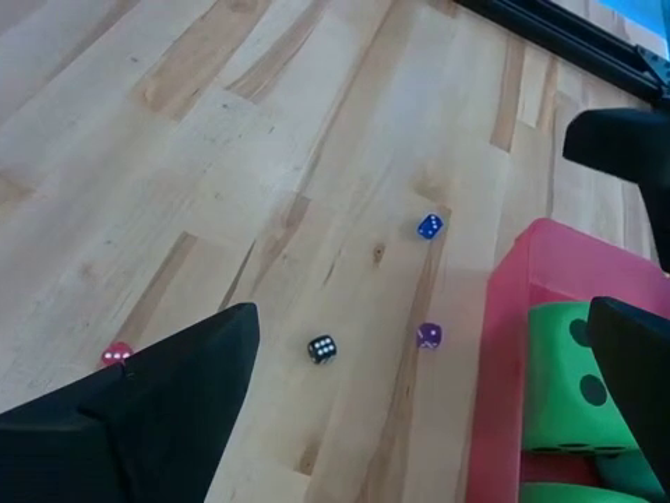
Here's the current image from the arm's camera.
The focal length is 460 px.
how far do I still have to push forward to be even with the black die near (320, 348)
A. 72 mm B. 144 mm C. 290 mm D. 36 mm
B.
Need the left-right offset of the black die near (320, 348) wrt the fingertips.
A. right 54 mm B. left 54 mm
B.
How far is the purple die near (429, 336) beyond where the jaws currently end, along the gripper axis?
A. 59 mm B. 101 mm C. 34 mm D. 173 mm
D.
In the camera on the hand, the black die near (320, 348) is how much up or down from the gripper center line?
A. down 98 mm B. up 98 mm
A.
